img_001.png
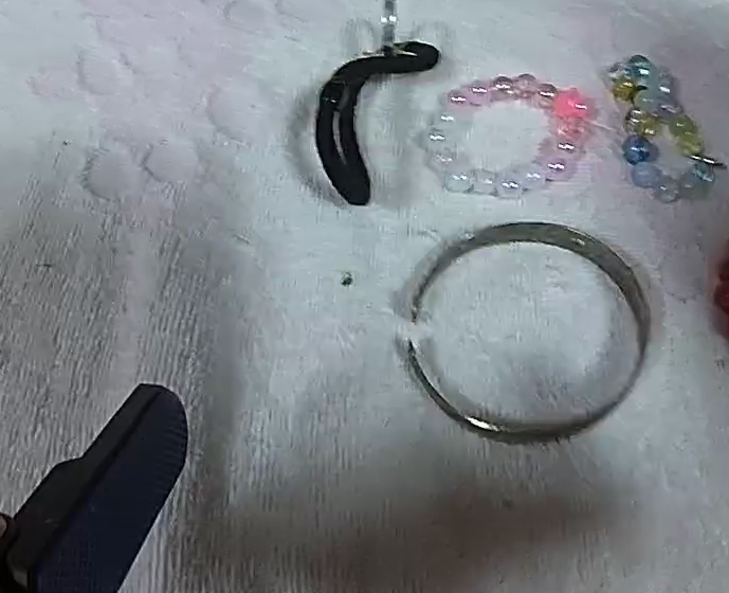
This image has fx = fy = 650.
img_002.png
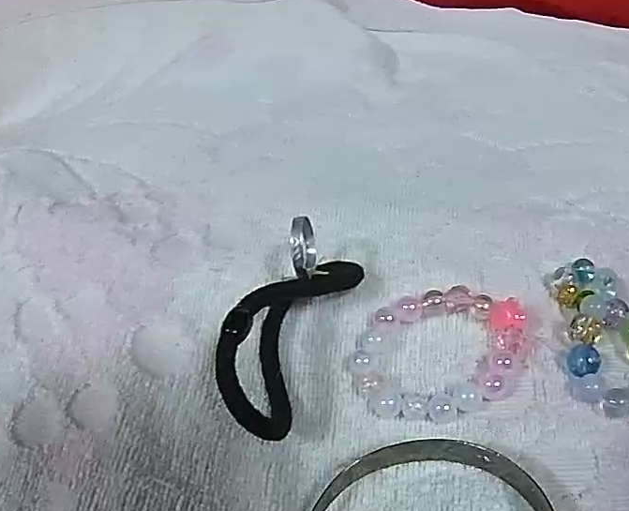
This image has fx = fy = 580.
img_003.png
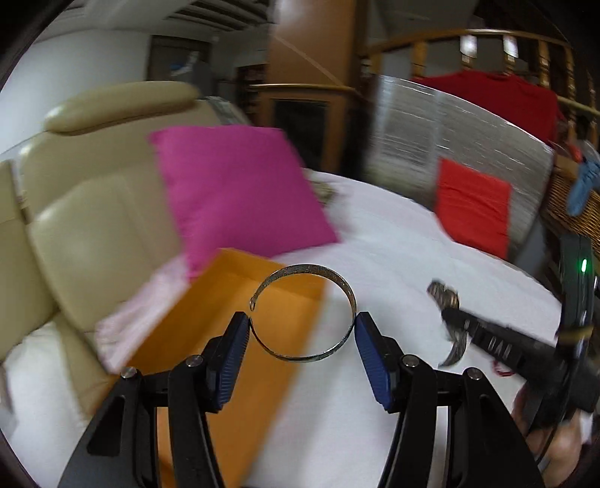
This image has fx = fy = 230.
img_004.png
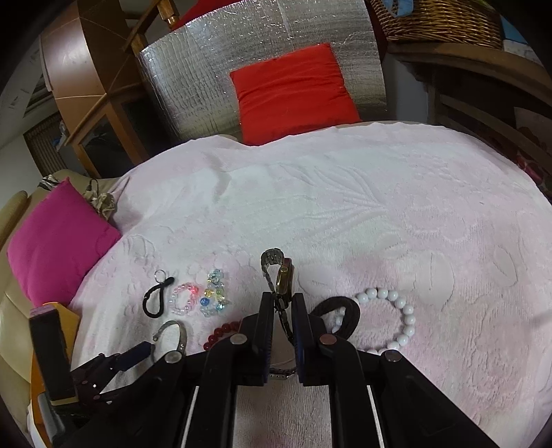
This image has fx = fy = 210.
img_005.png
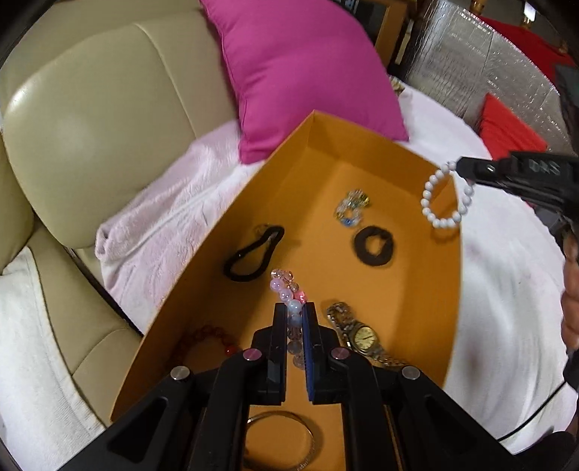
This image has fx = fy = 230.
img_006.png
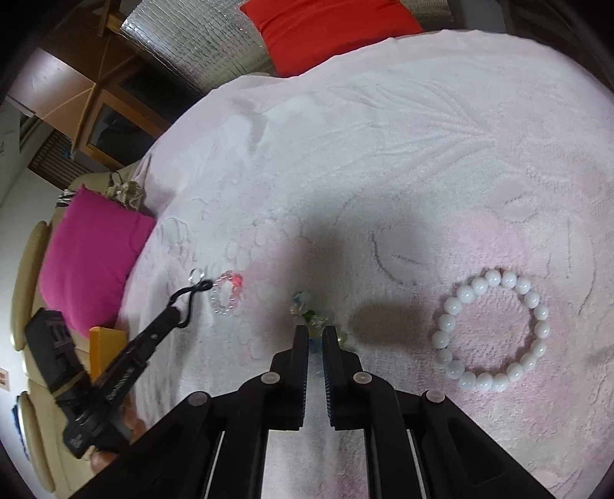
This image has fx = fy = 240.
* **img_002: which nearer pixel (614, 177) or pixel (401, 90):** pixel (614, 177)
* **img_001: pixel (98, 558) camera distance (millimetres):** 83
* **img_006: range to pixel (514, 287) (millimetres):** 91
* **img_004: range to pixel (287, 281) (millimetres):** 127
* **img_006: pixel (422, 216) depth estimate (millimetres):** 131
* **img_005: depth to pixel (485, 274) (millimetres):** 235
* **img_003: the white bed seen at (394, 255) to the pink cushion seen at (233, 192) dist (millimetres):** 426
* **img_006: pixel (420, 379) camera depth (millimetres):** 106
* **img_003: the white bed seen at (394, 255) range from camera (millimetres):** 576
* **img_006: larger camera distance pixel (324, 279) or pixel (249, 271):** pixel (249, 271)
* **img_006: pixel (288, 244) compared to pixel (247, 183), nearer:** pixel (288, 244)
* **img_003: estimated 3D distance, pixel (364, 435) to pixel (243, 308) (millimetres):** 272
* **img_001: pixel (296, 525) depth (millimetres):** 138
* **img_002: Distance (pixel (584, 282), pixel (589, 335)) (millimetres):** 22
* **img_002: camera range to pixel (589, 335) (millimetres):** 156
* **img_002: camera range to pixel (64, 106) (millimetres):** 381
